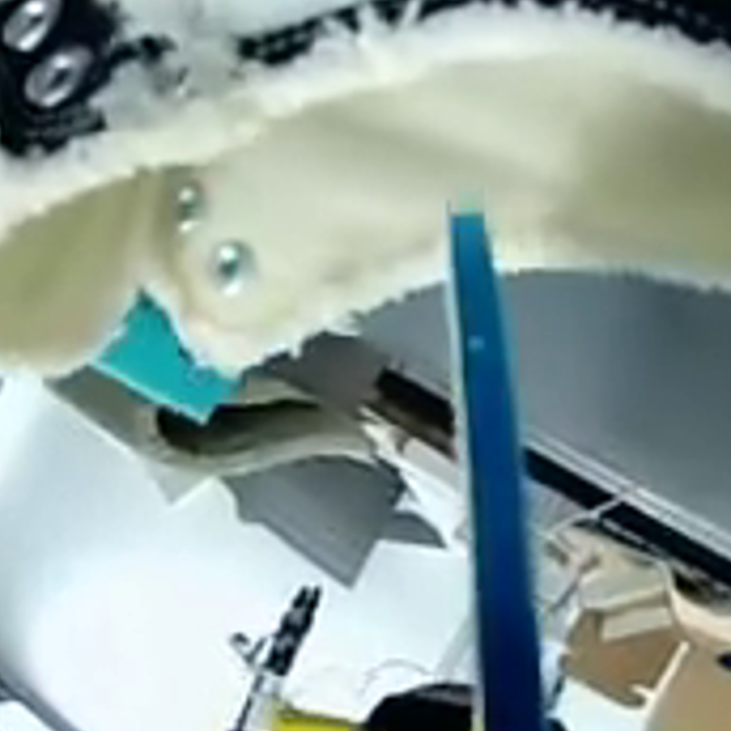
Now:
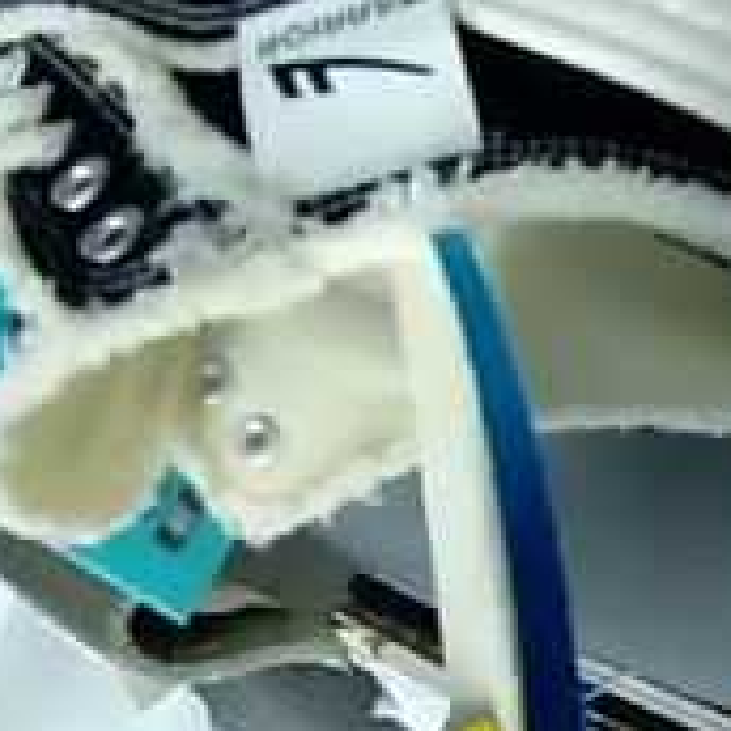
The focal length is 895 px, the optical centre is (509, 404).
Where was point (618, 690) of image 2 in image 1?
[635, 501]
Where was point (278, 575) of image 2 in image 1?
[305, 371]
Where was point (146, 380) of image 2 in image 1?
[113, 213]
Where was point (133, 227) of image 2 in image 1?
[79, 67]
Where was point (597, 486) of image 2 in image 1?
[597, 320]
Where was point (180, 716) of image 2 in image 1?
[207, 507]
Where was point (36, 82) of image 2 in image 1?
out of view
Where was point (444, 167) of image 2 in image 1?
[391, 4]
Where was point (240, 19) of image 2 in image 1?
out of view
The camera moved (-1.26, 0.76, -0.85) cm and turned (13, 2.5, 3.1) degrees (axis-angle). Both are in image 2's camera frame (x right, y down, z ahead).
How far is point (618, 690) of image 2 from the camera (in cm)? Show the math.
Same point in image 1: (635, 501)
Lens distortion: too large to triangulate
Depth ~ 132.5 cm
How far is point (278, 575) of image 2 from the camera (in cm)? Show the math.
Same point in image 1: (305, 371)
Lens distortion: too large to triangulate
Depth ~ 203.2 cm
